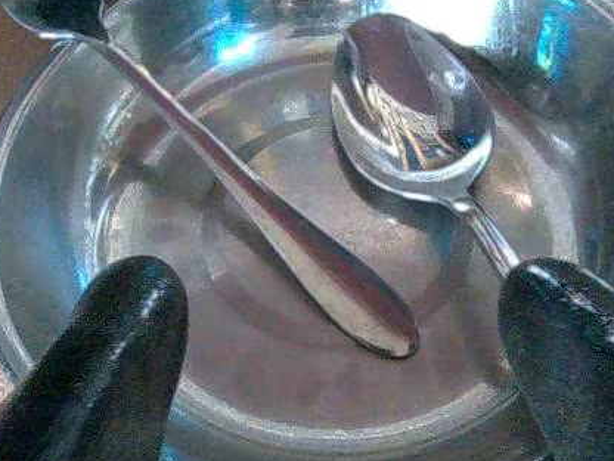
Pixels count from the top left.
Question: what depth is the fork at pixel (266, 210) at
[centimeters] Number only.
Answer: 15.2

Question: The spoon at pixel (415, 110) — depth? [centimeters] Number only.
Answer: 16.3

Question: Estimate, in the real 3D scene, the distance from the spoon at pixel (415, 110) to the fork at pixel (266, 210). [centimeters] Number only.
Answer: 5.0

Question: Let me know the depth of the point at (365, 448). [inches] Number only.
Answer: 4.9

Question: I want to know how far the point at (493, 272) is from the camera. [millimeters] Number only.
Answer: 148

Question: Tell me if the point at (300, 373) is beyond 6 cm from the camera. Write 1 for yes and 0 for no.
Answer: 1

